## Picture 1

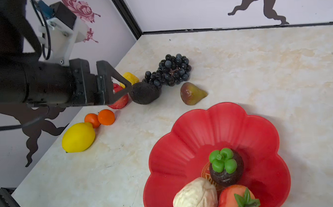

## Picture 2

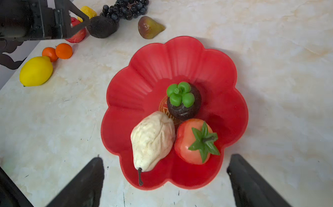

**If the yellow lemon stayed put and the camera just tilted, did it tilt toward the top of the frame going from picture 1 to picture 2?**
No.

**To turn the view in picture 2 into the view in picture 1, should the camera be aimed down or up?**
Up.

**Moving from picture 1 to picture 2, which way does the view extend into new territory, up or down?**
Down.

